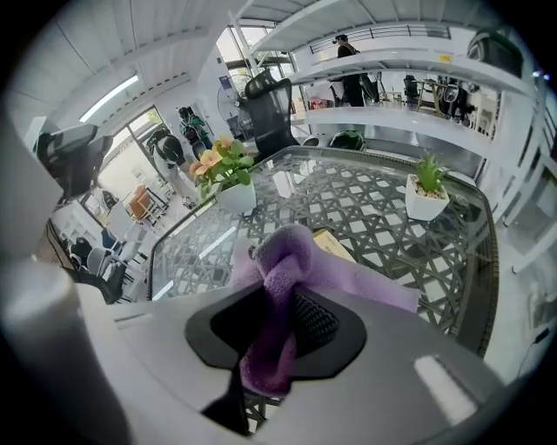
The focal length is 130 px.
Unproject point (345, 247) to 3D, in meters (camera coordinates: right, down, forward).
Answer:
(0.092, 0.043, 0.169)

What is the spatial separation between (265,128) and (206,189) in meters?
1.11

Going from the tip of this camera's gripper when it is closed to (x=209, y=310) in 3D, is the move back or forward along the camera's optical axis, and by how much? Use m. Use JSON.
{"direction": "back", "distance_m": 0.047}

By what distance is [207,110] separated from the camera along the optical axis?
8.979ft

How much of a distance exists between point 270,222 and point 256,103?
1.25 m

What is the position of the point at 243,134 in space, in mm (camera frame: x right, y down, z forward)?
(-1078, -2477, 3462)

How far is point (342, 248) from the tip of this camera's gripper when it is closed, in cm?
8.8

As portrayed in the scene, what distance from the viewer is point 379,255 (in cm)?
14.3

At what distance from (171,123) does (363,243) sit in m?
4.42

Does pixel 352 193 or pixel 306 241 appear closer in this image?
pixel 306 241

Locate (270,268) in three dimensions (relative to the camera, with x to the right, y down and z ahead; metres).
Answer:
(-0.007, 0.040, 0.095)

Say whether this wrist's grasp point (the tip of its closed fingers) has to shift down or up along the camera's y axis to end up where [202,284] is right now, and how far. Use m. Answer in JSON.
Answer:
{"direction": "down", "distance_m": 0.066}

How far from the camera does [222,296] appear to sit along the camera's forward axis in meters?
0.07

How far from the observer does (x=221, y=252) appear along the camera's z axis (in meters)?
0.24

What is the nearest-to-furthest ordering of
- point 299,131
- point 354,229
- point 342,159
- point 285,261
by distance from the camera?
point 285,261
point 354,229
point 342,159
point 299,131

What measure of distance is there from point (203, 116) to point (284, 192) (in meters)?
4.14

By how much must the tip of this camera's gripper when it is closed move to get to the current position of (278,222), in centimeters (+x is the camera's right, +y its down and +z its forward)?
(0.6, -4.2, 13.9)

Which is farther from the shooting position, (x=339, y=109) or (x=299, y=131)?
(x=299, y=131)

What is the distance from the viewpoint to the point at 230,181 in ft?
0.78

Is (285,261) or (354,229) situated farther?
(354,229)

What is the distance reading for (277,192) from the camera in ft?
1.04

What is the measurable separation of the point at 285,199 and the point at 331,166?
0.534 feet

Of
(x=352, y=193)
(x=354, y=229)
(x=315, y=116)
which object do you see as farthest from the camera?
(x=315, y=116)

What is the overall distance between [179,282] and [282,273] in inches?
9.95

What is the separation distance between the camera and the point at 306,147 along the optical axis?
1.450 ft

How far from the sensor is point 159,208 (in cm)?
243.1

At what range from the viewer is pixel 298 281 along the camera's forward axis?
0.09 m
